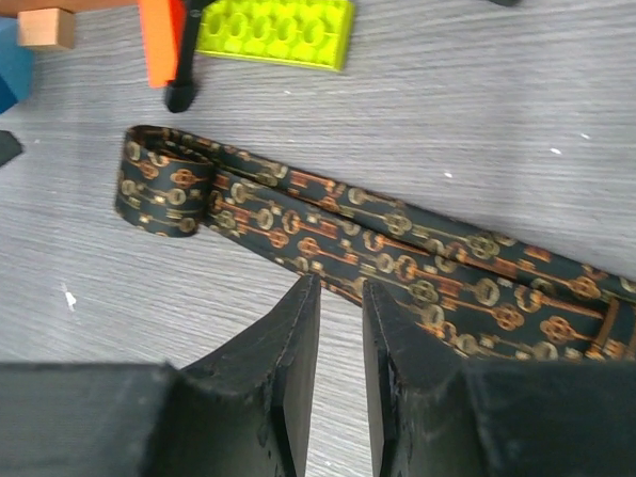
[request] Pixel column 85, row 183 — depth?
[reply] 34.5 cm.
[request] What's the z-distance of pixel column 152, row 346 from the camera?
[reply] 31.5 cm.
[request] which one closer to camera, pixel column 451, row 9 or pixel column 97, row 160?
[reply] Pixel column 451, row 9.
